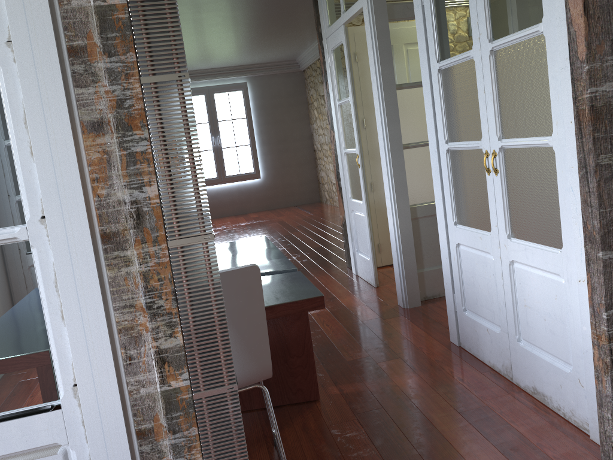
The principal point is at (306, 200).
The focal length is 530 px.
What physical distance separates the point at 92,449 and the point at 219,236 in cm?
721

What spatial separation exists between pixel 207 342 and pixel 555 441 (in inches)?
61.1

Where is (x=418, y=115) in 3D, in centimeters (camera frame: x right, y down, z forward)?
(82, -62, 388)

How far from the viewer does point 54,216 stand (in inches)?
50.1

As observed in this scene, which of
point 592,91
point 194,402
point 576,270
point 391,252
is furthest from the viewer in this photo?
point 391,252

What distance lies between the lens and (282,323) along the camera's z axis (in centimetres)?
262

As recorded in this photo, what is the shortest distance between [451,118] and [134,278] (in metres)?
2.01

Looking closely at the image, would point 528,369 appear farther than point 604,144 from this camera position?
Yes

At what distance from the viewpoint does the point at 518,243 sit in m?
2.36

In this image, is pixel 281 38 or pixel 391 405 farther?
pixel 281 38

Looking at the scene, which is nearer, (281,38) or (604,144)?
(604,144)

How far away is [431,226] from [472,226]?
1.21 meters

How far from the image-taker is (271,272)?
273 centimetres

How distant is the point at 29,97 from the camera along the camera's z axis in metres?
1.24

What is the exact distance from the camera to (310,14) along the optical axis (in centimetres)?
719

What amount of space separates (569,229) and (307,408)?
1.47 metres

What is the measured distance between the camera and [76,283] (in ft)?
4.25

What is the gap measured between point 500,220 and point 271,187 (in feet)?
29.1

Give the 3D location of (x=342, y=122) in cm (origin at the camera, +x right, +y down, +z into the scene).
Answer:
(32, -70, 474)

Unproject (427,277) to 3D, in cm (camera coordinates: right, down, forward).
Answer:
(90, 57, 398)

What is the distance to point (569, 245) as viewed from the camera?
2.03 metres

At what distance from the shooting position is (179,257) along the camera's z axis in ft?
4.29

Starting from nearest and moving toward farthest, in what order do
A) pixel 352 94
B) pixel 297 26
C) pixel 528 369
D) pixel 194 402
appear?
pixel 194 402
pixel 528 369
pixel 352 94
pixel 297 26
